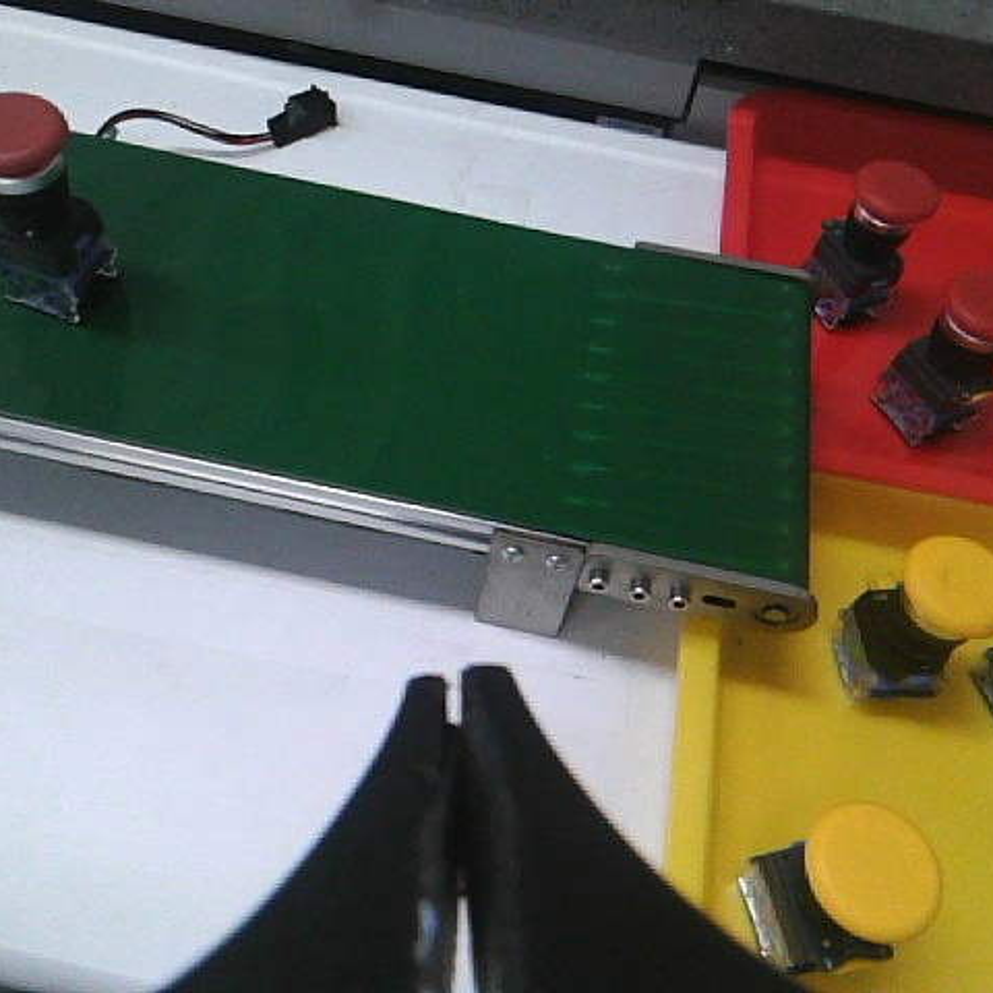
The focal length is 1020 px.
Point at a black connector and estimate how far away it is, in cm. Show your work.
Position in the image: (313, 112)
Endpoints: (270, 129), (334, 101)
Size in the image = sqrt((334 - 270)**2 + (129 - 101)**2) = 70 px
True size ~ 4.0 cm
Depth = focal length * true size / size in the image = 1020 * 4.0 / 70 = 58.3 cm
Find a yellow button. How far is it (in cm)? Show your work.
Position in the image: (874, 869)
Endpoints: (830, 915), (915, 830)
Size in the image = sqrt((915 - 830)**2 + (915 - 830)**2) = 120 px
True size ~ 3.5 cm
Depth = focal length * true size / size in the image = 1020 * 3.5 / 120 = 29.8 cm
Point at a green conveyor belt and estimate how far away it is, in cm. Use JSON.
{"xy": [569, 387], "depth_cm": 38.7}
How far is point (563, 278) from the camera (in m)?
0.419
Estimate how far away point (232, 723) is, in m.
0.377
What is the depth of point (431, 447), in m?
0.367
